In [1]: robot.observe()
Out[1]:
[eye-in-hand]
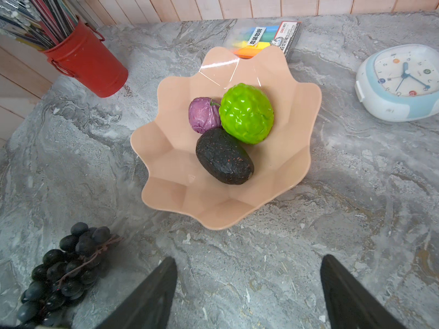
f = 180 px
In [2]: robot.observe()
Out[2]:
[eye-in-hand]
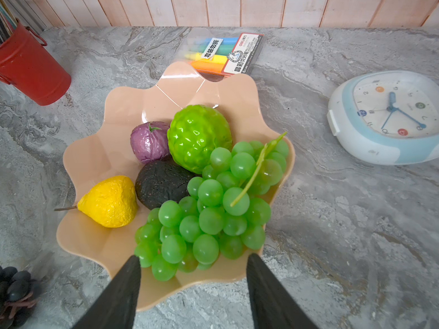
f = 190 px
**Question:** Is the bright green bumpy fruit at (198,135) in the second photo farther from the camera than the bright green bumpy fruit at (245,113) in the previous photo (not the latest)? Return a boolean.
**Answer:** false

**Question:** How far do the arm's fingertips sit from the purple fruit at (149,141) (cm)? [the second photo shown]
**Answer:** around 15.3 cm

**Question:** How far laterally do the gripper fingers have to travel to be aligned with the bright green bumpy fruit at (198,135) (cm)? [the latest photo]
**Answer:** 0.9 cm to the right

